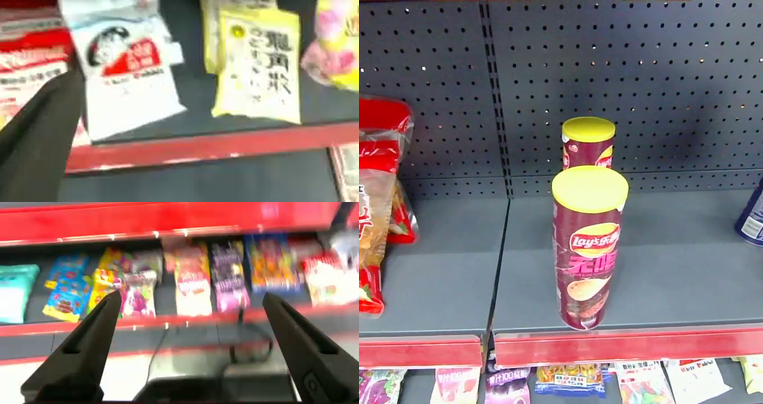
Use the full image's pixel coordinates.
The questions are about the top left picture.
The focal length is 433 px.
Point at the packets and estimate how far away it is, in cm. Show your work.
Location: (117, 47)
Edge pixels: (81, 63), (173, 42)
Size in pixels = √((173 − 81)² + (63 − 42)²) = 94 px
True size ≈ 13.6 cm
Distance from the camera = focal length × true size / size in pixels = 433 × 13.6 / 94 = 62.6 cm
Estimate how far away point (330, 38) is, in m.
0.607
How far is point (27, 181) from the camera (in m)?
0.085
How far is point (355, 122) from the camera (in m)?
0.674
